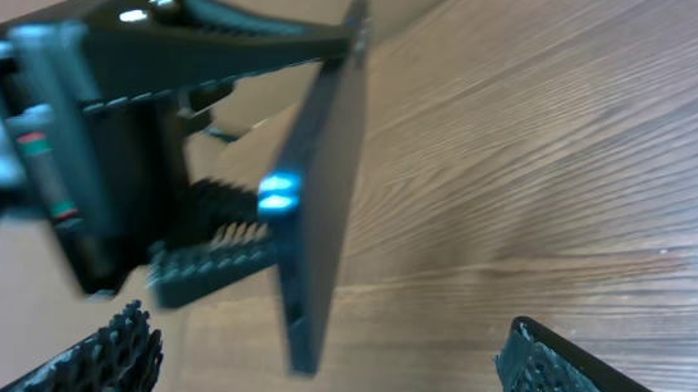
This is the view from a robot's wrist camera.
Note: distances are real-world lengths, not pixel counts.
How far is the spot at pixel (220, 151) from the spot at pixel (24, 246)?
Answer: roughly 17.8in
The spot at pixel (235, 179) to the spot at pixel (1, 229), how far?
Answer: roughly 17.2in
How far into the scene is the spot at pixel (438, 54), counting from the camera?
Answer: roughly 21.8in
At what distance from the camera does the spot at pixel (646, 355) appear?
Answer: roughly 12.1in
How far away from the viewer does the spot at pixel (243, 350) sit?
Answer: roughly 27.4in
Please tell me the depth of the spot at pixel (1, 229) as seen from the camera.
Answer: roughly 29.4in
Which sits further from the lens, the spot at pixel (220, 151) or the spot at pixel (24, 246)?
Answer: the spot at pixel (220, 151)
